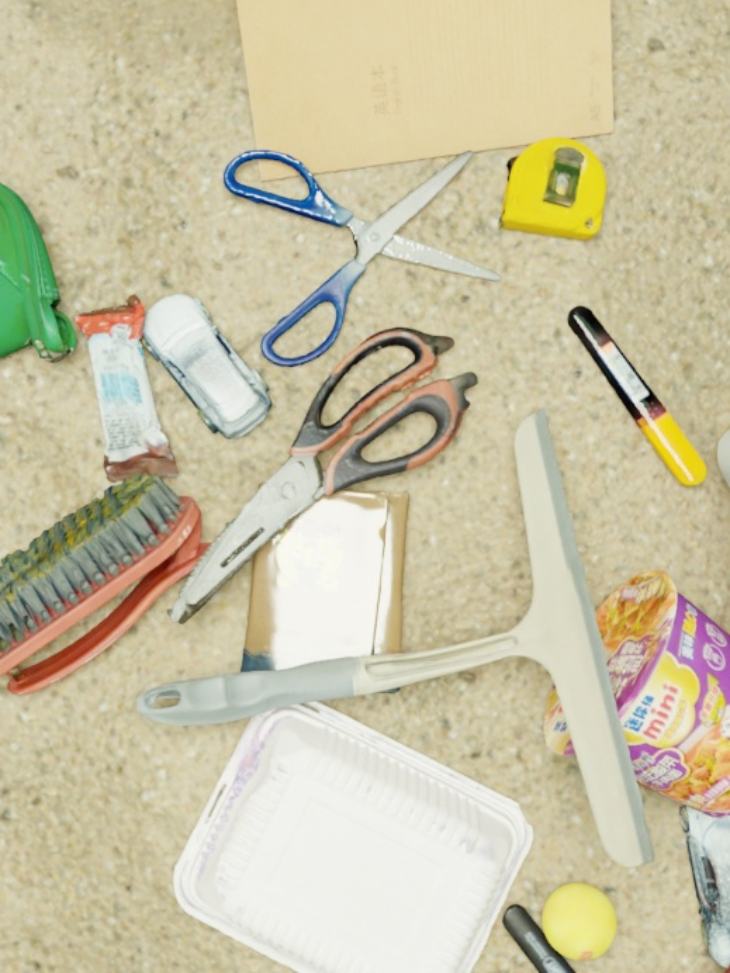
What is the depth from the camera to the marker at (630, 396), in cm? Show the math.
Edge pixels: (574, 307), (699, 484)
Real span parallel to the image plane ~ 12.5 cm
Span in the image = sqrt((699 - 574)**2 + (484 - 307)**2) = 217 px
Focal length ~ 1290 px
Distance = focal length * real span / span in the image = 1290 * 12.5 / 217 = 74.3 cm
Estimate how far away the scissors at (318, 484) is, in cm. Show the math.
Edge pixels: (196, 564), (476, 380)
Real span parallel to the image plane ~ 18.4 cm
Span in the image = sqrt((476 - 196)**2 + (564 - 380)**2) = 335 px
Distance = focal length * real span / span in the image = 1290 * 18.4 / 335 = 70.9 cm
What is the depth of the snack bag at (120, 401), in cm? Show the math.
Edge pixels: (131, 295), (168, 478)
Real span parallel to the image plane ~ 10.5 cm
Span in the image = sqrt((168 - 131)**2 + (478 - 295)**2) = 187 px
Distance = focal length * real span / span in the image = 1290 * 10.5 / 187 = 72.4 cm
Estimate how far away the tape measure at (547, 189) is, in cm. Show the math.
Edge pixels: (504, 190), (607, 190)
Real span parallel to the image plane ~ 5.9 cm
Span in the image = 607 - 504 = 103 px
Distance = focal length * real span / span in the image = 1290 * 5.9 / 103 = 73.9 cm
